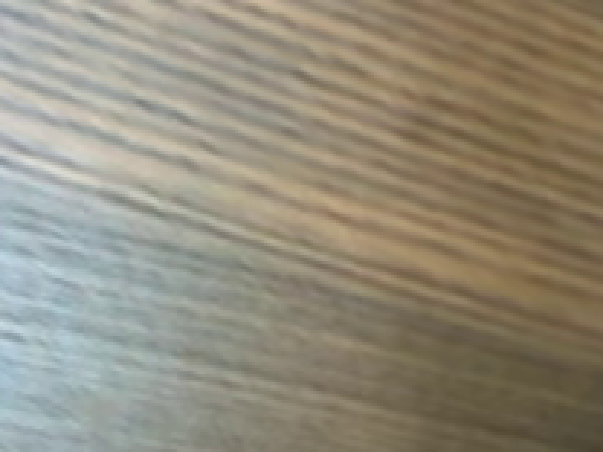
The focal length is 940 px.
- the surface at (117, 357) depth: 158 millimetres
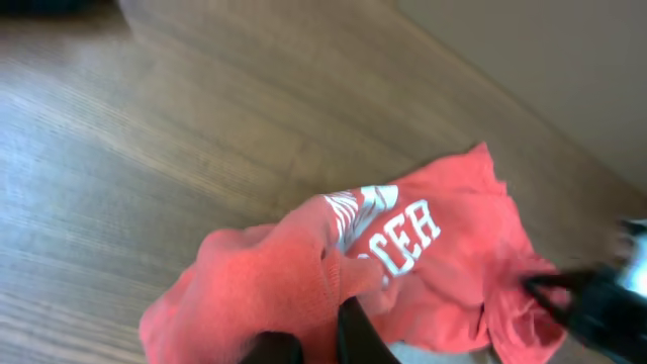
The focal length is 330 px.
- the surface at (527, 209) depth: 502 millimetres
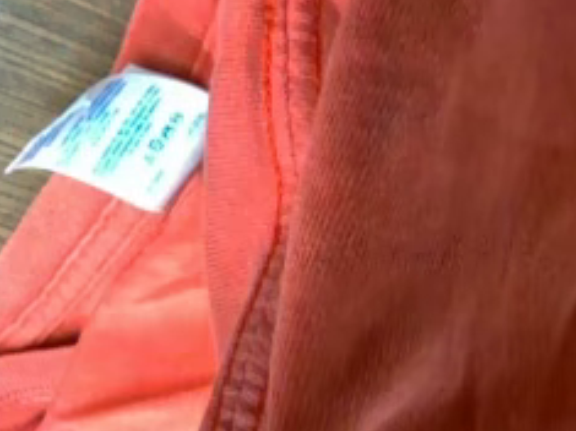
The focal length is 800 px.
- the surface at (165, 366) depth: 199 millimetres
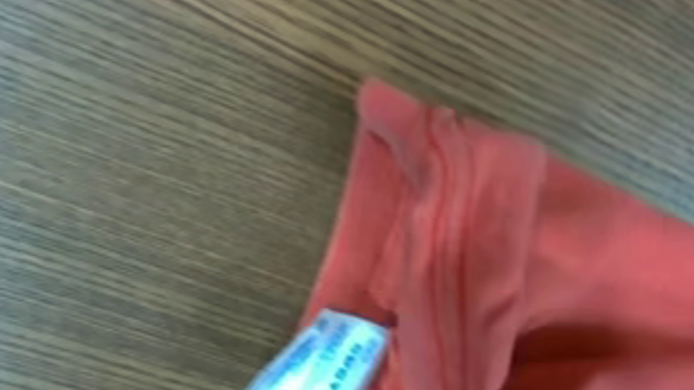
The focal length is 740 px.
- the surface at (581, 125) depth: 207 millimetres
